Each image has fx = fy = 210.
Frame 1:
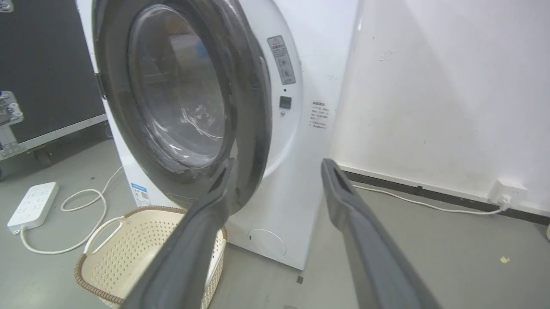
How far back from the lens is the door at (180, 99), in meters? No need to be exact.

approximately 0.49m

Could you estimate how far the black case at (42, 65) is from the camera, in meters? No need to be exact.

approximately 0.85m

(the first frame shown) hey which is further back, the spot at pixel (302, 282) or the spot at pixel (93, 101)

the spot at pixel (93, 101)

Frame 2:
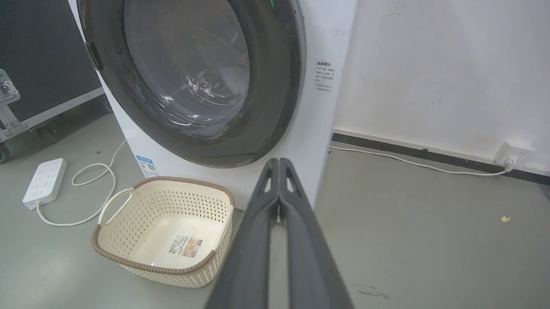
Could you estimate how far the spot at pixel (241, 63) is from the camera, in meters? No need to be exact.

approximately 0.42m

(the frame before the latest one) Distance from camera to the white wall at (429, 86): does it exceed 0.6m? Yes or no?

yes

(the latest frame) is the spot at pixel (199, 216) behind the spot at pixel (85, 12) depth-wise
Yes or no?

yes

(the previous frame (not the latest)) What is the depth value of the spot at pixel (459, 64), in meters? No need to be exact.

approximately 0.68m

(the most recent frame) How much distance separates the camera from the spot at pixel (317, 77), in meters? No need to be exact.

approximately 0.34m

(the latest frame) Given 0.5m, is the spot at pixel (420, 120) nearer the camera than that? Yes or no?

no

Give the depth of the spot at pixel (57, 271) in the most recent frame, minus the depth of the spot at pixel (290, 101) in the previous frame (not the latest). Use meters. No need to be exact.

0.15m

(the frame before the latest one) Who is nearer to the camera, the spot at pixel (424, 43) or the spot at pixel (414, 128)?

the spot at pixel (424, 43)

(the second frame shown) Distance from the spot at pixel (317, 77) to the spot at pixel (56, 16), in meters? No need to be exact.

approximately 1.25m

